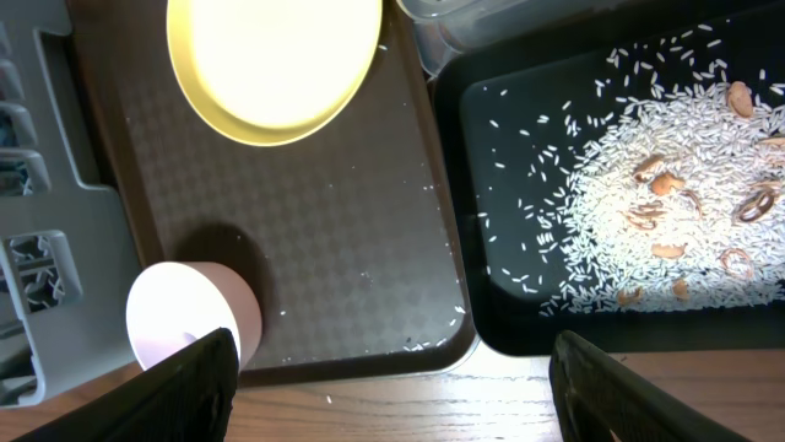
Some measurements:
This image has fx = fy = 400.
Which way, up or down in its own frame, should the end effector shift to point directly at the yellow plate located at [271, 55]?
up
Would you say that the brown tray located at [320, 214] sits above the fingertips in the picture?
Yes.
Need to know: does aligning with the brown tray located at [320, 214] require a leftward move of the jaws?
Yes.
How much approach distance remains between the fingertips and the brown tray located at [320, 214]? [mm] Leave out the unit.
219
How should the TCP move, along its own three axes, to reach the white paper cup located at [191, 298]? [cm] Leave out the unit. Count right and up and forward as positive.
[-18.1, -14.5, 22.5]
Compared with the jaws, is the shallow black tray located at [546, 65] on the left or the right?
right
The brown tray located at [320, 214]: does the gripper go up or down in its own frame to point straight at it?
down
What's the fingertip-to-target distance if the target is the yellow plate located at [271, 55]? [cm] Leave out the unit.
28.7
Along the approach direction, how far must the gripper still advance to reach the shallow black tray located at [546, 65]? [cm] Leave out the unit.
19.8
